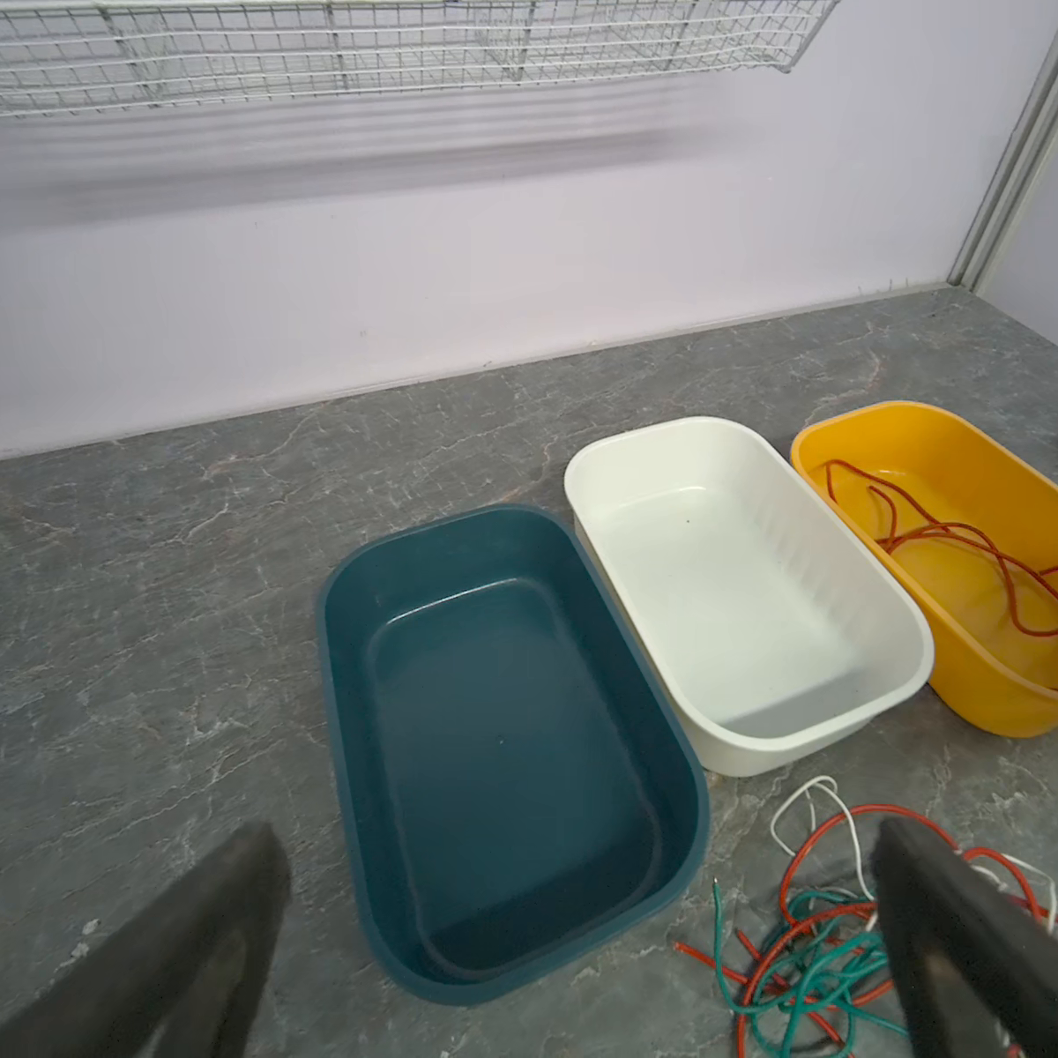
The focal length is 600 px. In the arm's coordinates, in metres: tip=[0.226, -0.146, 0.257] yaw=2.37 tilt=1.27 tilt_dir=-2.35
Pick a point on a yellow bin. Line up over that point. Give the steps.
Yellow bin: at (999, 670)
Going straight down, the gripper lands: below the picture
Error right in the picture ~ 0.246 m
Error up in the picture ~ 0.147 m
Picture right, in the arm's axes = (cos(yaw), sin(yaw)) = (cos(2.37), sin(2.37)) = (-0.717, 0.697)
Picture up, in the arm's axes = (-sin(yaw), cos(yaw)) = (-0.697, -0.717)
Move = error right * picture right + error up * picture up = 0.246 * (-0.717, 0.697) + 0.147 * (-0.697, -0.717) = (-0.279, 0.066) m
New position = tip + move = (0.226, -0.146) + (-0.279, 0.066) = (-0.053, -0.080) m
Distance to move = sqrt((-0.279)**2 + 0.066**2) = 0.287 m
Lined up before the move (within 0.02 m)? 0.287 >= 0.02, so no
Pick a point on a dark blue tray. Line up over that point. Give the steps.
Dark blue tray: at (523, 791)
Going straight down, the gripper lands: below the picture
Error right in the picture ~ -0.015 m
Error up in the picture ~ 0.113 m
Picture right, in the arm's axes = (cos(yaw), sin(yaw)) = (cos(2.37), sin(2.37)) = (-0.717, 0.697)
Picture up, in the arm's axes = (-sin(yaw), cos(yaw)) = (-0.697, -0.717)
Move = error right * picture right + error up * picture up = -0.015 * (-0.717, 0.697) + 0.113 * (-0.697, -0.717) = (-0.068, -0.091) m
New position = tip + move = (0.226, -0.146) + (-0.068, -0.091) = (0.158, -0.237) m
Distance to move = sqrt((-0.068)**2 + (-0.091)**2) = 0.114 m
Lined up before the move (within 0.02 m)? 0.114 >= 0.02, so no
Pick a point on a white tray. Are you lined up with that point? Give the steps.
White tray: at (787, 637)
Going straight down, the gripper lands: below the picture
Error right in the picture ~ 0.164 m
Error up in the picture ~ 0.213 m
Picture right, in the arm's axes = (cos(yaw), sin(yaw)) = (cos(2.37), sin(2.37)) = (-0.717, 0.697)
Picture up, in the arm's axes = (-sin(yaw), cos(yaw)) = (-0.697, -0.717)
Move = error right * picture right + error up * picture up = 0.164 * (-0.717, 0.697) + 0.213 * (-0.697, -0.717) = (-0.266, -0.038) m
New position = tip + move = (0.226, -0.146) + (-0.266, -0.038) = (-0.040, -0.184) m
Distance to move = sqrt((-0.266)**2 + (-0.038)**2) = 0.269 m
Lined up (within 0.02 m)? 0.269 >= 0.02, so no
